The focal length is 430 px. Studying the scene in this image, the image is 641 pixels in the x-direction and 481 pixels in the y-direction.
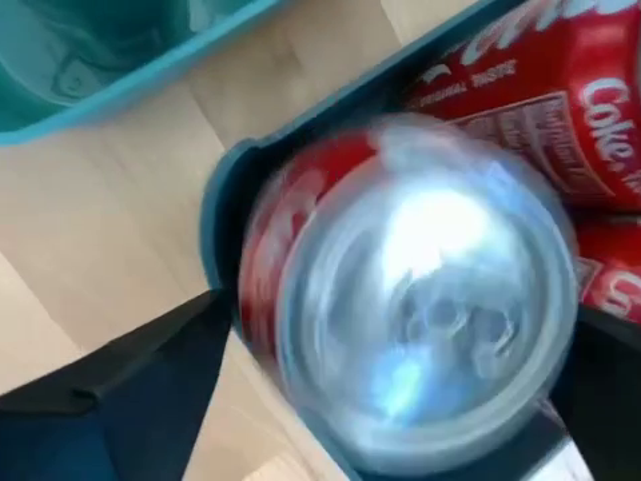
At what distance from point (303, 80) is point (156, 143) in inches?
2.61

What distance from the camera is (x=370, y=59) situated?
0.192m

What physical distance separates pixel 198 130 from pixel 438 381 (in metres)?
0.142

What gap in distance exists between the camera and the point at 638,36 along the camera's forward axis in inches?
3.40

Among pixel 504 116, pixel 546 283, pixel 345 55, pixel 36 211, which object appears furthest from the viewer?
pixel 345 55

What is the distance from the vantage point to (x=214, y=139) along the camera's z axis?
18.0 centimetres

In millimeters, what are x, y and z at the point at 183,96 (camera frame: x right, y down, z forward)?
(-55, -57, 175)

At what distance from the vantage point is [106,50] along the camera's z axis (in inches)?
6.33

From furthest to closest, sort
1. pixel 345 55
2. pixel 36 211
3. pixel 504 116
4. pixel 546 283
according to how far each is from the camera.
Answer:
pixel 345 55, pixel 36 211, pixel 504 116, pixel 546 283

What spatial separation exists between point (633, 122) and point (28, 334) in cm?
20.7

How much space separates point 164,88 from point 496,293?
0.151 metres

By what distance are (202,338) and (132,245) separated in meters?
0.103

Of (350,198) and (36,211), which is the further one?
(36,211)

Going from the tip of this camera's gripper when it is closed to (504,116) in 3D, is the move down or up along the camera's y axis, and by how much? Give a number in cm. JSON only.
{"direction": "up", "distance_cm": 5.2}

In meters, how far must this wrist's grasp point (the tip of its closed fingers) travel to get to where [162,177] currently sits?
0.112

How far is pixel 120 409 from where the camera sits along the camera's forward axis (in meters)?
0.062

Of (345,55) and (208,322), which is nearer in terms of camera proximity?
(208,322)

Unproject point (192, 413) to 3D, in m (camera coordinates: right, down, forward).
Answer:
(-0.025, 0.034, 0.086)

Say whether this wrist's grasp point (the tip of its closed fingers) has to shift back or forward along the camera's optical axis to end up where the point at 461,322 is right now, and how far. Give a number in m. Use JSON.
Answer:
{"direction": "back", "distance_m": 0.033}

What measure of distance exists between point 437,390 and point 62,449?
0.057 metres

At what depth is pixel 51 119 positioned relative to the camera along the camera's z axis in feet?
0.305

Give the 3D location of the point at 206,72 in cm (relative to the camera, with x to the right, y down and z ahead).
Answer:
(-4.6, -6.8, 17.6)

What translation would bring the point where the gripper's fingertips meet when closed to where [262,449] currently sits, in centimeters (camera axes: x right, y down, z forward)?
(-4.2, 7.9, 9.2)

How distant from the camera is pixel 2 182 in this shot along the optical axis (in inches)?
6.40

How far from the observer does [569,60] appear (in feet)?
0.315

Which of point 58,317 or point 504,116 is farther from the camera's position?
point 58,317

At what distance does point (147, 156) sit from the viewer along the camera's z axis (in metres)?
0.174
